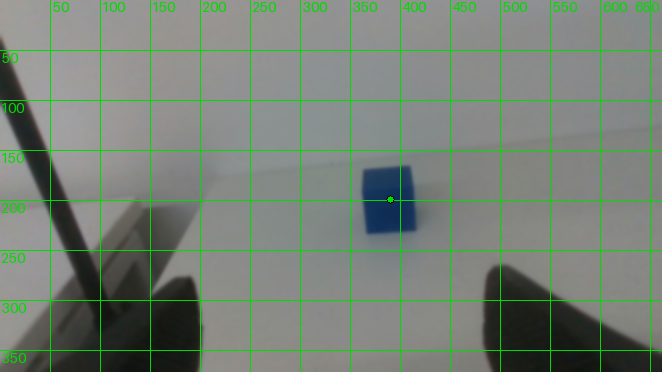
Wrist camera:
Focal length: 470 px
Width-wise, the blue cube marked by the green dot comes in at 1.9 inches.
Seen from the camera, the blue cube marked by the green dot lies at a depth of 17.9 inches.
